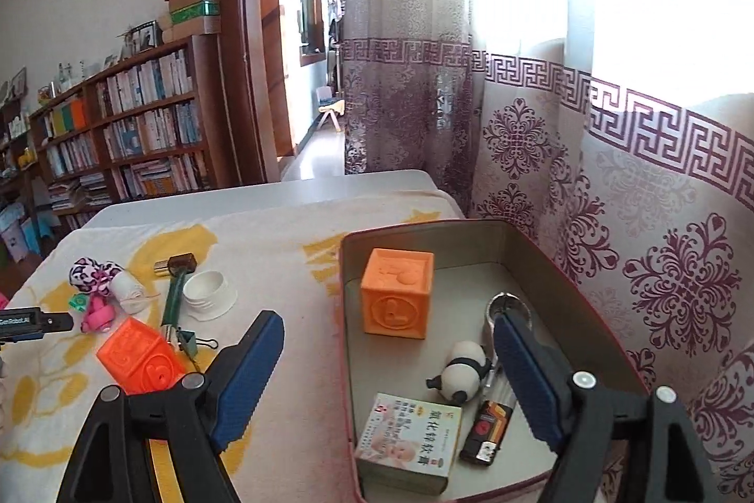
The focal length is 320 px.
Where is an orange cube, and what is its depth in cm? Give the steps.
Location: (398, 276)
Opposite edges: (392, 335), (399, 249)
Size in the image = √((399 - 392)² + (335 - 249)²) = 86 px
Physical size ≈ 7.3 cm
Distance = focal length · physical size / size in the image = 320 · 7.3 / 86 = 27.2 cm
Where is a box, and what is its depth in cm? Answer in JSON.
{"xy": [407, 446], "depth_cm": 13.7}
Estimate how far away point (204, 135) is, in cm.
124.9
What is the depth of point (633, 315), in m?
0.239
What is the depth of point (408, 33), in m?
0.484
